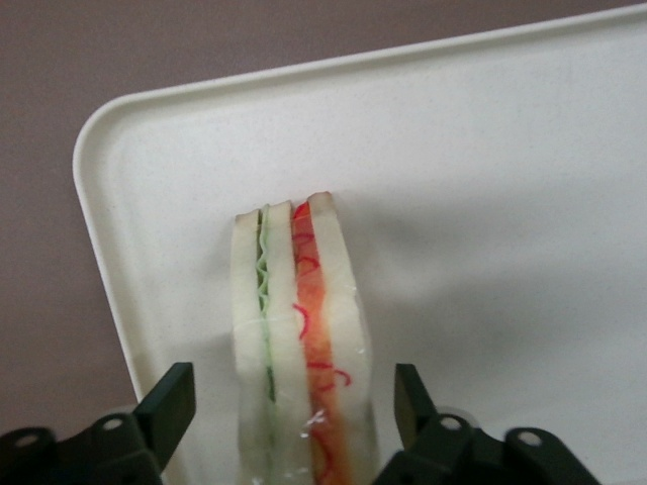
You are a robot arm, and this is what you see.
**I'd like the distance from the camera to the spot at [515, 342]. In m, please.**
0.205 m.

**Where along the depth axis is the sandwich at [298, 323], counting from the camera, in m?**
0.141 m.

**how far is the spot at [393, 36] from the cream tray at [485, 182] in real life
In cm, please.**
8.0 cm.

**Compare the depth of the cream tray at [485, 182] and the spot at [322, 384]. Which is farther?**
The cream tray at [485, 182].

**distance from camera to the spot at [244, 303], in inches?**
5.9 in.

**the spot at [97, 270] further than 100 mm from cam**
Yes.

